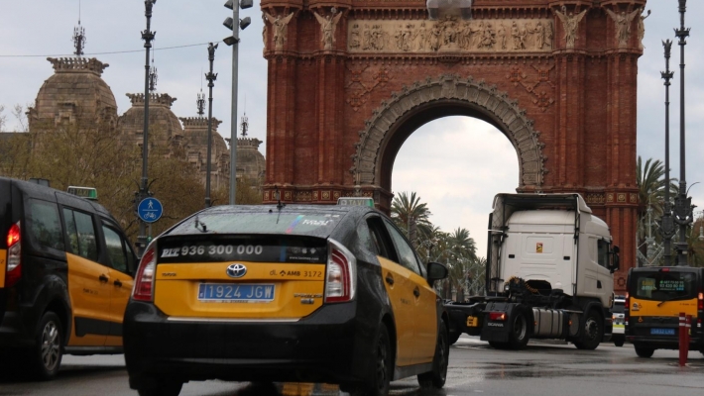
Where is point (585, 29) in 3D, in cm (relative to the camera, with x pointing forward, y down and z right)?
(4843, -671, 927)

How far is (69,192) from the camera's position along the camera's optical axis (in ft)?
47.9

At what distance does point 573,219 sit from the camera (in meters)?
27.1

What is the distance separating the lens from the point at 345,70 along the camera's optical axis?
4986cm

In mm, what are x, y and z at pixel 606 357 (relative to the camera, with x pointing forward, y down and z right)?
(21882, 2870, 4559)

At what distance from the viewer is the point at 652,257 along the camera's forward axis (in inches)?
2773

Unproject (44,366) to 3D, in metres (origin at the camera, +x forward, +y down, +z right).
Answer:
(12.35, 1.70, -3.10)

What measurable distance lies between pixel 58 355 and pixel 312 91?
3762 cm

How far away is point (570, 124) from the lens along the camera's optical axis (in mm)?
48170

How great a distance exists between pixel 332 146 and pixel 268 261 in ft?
132

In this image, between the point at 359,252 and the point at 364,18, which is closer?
the point at 359,252

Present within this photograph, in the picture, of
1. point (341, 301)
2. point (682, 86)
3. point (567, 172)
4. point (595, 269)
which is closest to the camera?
point (341, 301)

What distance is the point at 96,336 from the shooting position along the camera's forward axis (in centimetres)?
1415

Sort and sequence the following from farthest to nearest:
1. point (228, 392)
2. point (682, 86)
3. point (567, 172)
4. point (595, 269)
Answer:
point (567, 172)
point (682, 86)
point (595, 269)
point (228, 392)

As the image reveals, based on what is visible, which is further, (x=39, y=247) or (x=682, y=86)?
(x=682, y=86)

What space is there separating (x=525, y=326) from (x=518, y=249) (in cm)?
292

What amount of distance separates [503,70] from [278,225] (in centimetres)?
4049

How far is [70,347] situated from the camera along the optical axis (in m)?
13.6

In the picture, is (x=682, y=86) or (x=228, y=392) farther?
(x=682, y=86)

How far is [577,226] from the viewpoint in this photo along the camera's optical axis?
1056 inches

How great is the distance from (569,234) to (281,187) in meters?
23.2

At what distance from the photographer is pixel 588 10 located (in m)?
48.5

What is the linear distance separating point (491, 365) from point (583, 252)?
1091cm
